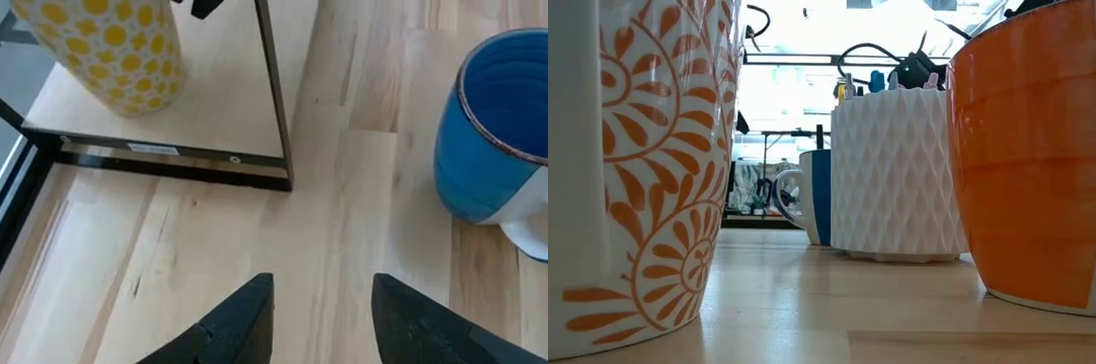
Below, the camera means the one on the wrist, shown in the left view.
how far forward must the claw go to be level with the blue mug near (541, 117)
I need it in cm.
Roughly 15.4 cm ahead of the tips.
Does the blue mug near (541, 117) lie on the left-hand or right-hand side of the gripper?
Pretty sure it's right.
